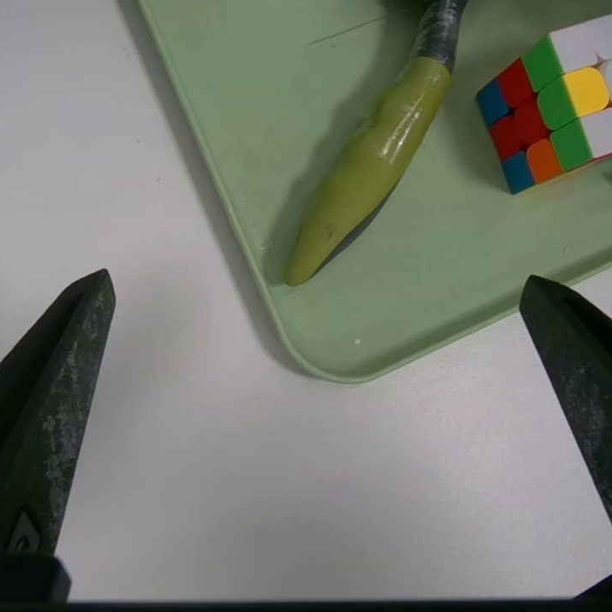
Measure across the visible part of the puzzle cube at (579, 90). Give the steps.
True size ~ 5.4 cm
Endpoints: (556, 31), (605, 157)
Apparent size = sqrt((605 - 556)**2 + (157 - 31)**2) = 135 px
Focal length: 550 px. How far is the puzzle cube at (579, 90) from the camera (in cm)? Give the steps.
Depth = focal length * true size / apparent size = 550 * 5.4 / 135 = 22.0 cm
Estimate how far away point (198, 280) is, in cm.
24.5
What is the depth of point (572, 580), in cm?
26.6
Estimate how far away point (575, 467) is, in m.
0.27
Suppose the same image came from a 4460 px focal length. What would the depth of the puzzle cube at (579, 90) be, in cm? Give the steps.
Depth = focal length * true size / apparent size = 4460 * 5.4 / 135 = 178.4 cm
